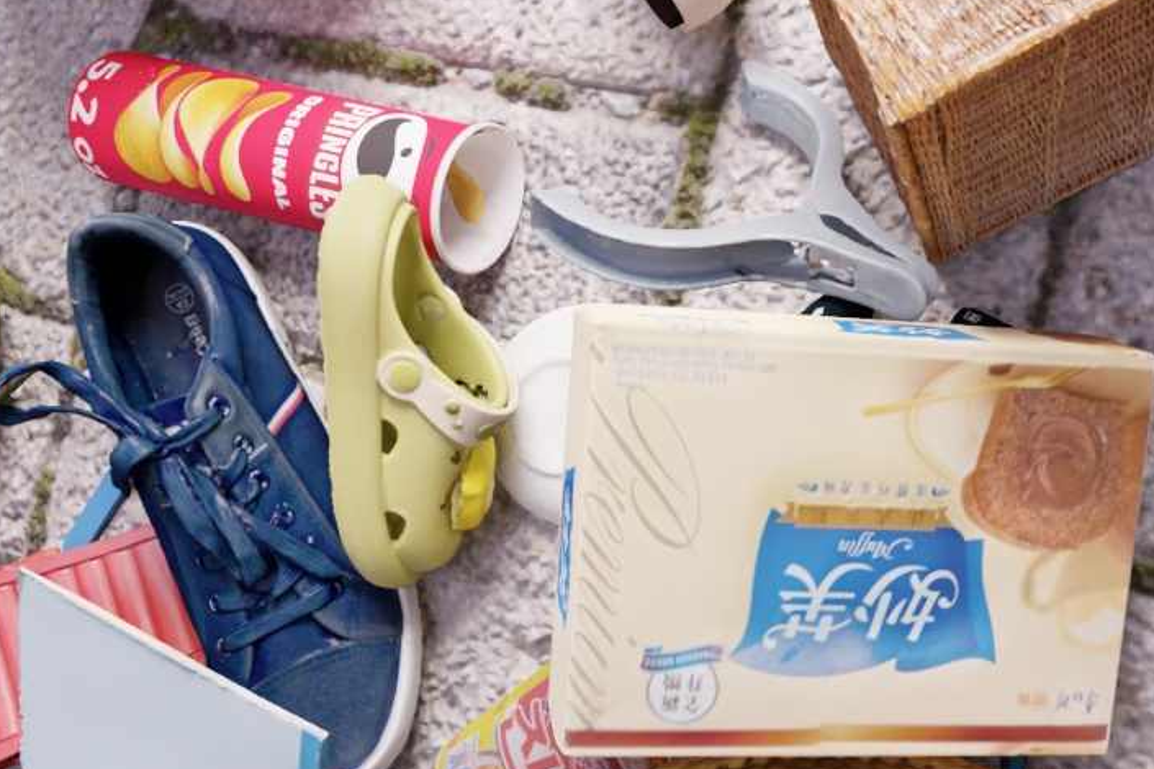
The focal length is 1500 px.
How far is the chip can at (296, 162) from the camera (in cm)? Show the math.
Edges: (66, 116), (523, 208)
Actual size across the view: about 22.4 cm
Size in pixels = sqrt((523 - 66)^2 + (208 - 116)^2) = 466 px
Depth = focal length * actual size / size in pixels = 1500 * 22.4 / 466 = 72.1 cm
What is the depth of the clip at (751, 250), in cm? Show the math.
Edges: (533, 230), (883, 230)
Actual size across the view: about 14.0 cm
Size in pixels = 883 - 533 = 350 px
Depth = focal length * actual size / size in pixels = 1500 * 14.0 / 350 = 60.0 cm
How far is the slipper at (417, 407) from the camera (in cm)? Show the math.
Edges: (381, 177), (406, 586)
Actual size across the view: about 18.1 cm
Size in pixels = sqrt((406 - 381)^2 + (586 - 177)^2) = 410 px
Depth = focal length * actual size / size in pixels = 1500 * 18.1 / 410 = 66.2 cm
